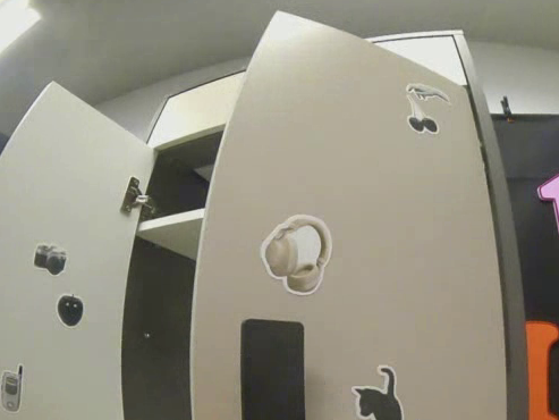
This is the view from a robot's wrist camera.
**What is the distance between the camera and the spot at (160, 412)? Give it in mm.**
485 millimetres or so.

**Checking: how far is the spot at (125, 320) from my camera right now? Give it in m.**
Close to 0.482 metres.

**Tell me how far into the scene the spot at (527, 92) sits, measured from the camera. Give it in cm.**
That's 143.2 centimetres.

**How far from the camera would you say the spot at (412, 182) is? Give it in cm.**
Maybe 27.6 centimetres.

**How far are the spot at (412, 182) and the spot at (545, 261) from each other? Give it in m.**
Estimated: 0.621 metres.

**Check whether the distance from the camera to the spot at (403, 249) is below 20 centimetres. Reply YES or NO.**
NO.

